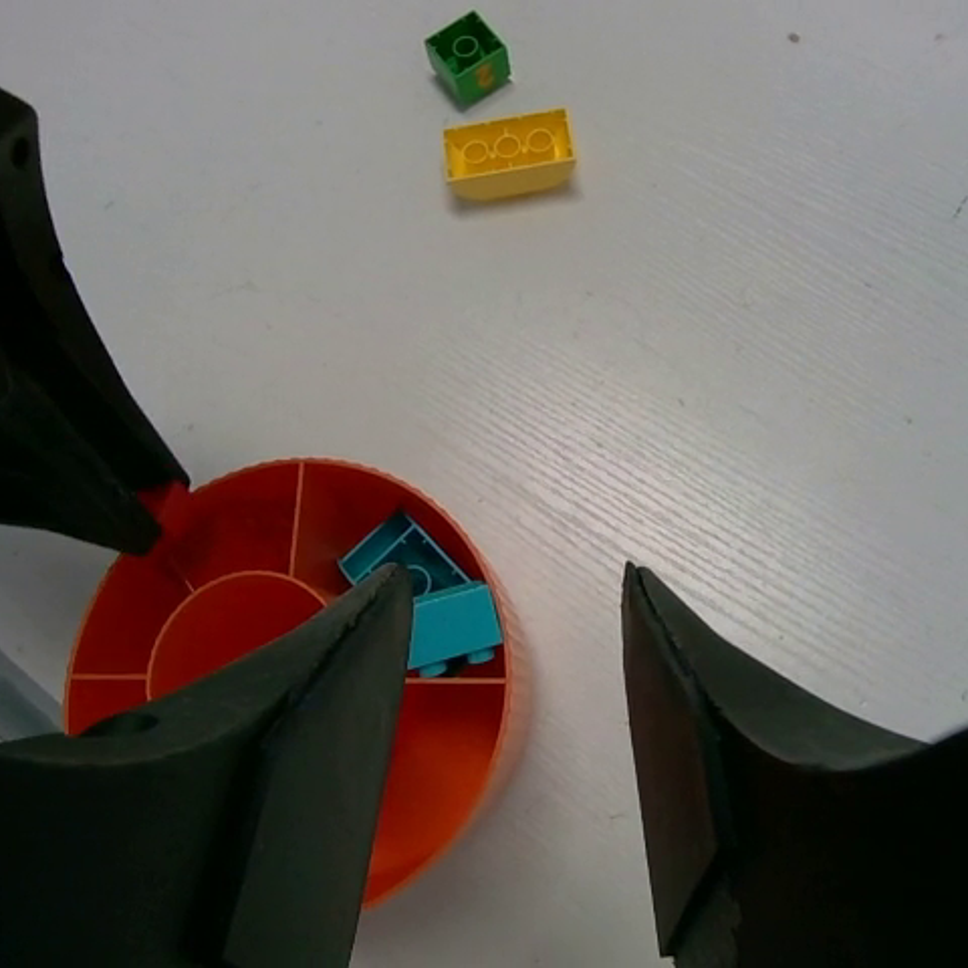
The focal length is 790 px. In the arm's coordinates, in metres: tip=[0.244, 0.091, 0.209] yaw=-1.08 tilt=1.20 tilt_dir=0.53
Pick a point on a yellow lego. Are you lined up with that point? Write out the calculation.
Yellow lego: at (505, 156)
Going straight down, the gripper lands at: (573, 674)
Gap right in the image ≈ -0.032 m
Gap up in the image ≈ 0.250 m
Image right, in the arm's axes = (cos(yaw), sin(yaw)) = (cos(-1.08), sin(-1.08)) = (0.471, -0.882)
Image up, in the arm's axes = (-sin(yaw), cos(yaw)) = (0.882, 0.471)
Move = gap right * image right + gap up * image up = -0.032 * (0.471, -0.882) + 0.250 * (0.882, 0.471) = (0.205, 0.146) m
Target = tip + move = (0.244, 0.091) + (0.205, 0.146) = (0.449, 0.237) m
Distance to move = sqrt(0.205^2 + 0.146^2) = 0.252 m
Lined up (within 0.02 m)? 0.252 >= 0.02, so no
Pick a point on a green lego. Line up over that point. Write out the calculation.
Green lego: at (464, 51)
Going straight down, the gripper lands at: (573, 674)
Gap right in the image ≈ -0.055 m
Gap up in the image ≈ 0.317 m
Image right, in the arm's axes = (cos(yaw), sin(yaw)) = (cos(-1.08), sin(-1.08)) = (0.471, -0.882)
Image up, in the arm's axes = (-sin(yaw), cos(yaw)) = (0.882, 0.471)
Move = gap right * image right + gap up * image up = -0.055 * (0.471, -0.882) + 0.317 * (0.882, 0.471) = (0.254, 0.198) m
Target = tip + move = (0.244, 0.091) + (0.254, 0.198) = (0.498, 0.289) m
Distance to move = sqrt(0.254^2 + 0.198^2) = 0.322 m
Lined up before the move (within 0.02 m)? 0.322 >= 0.02, so no
